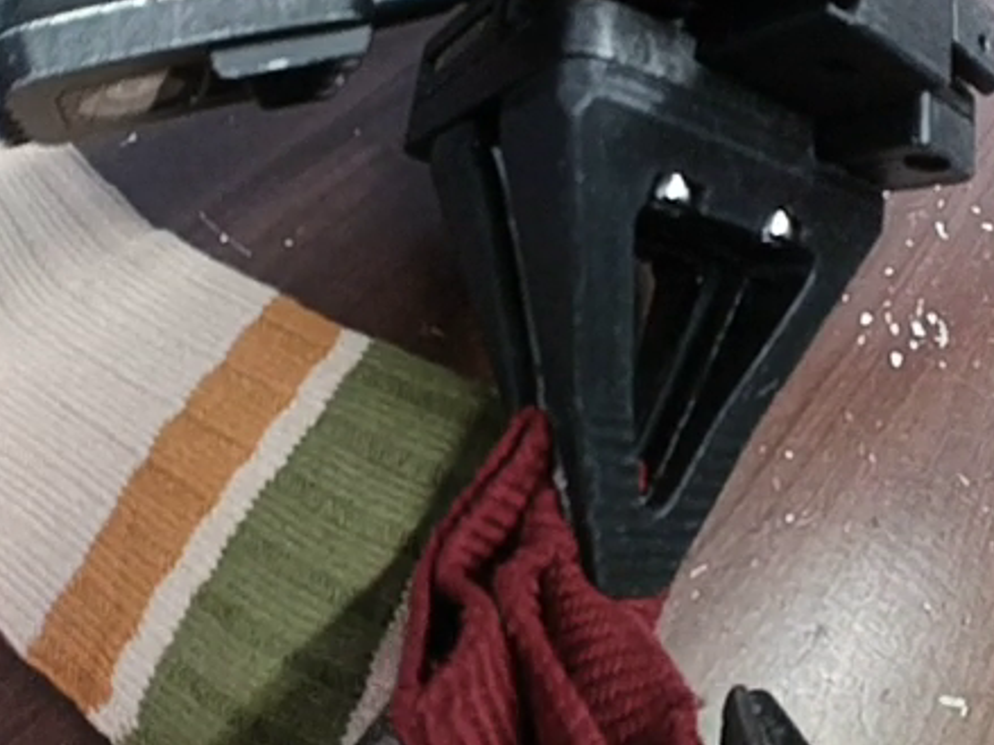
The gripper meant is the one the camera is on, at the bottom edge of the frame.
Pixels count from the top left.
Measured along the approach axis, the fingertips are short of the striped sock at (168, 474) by 3.3 centimetres.
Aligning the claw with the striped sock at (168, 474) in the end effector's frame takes 7.2 centimetres left and 1.5 centimetres up.
